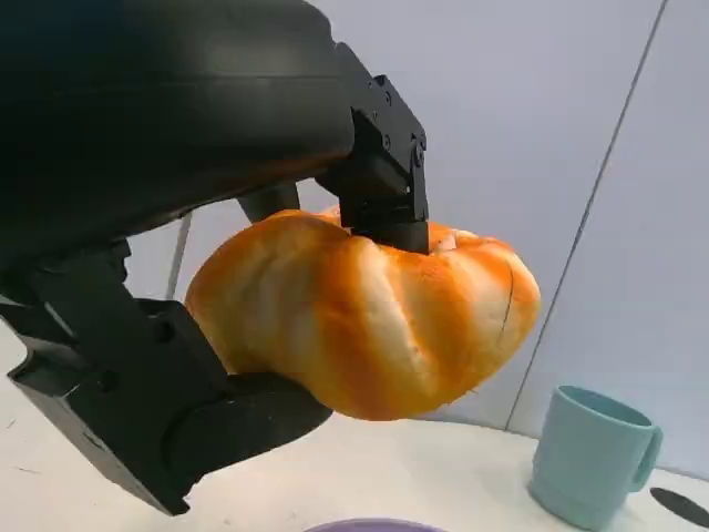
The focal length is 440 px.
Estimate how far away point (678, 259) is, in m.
0.469
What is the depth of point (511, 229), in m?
0.458
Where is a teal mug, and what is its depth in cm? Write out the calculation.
Location: (587, 471)
Endpoints: (539, 444), (647, 480)
Apparent span = √((647 − 539)² + (480 − 444)²) = 114 px
Actual span ≈ 9.6 cm
Depth = focal length × actual span ÷ apparent span = 440 × 9.6 ÷ 114 = 37.1 cm
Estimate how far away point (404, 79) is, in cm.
42.4
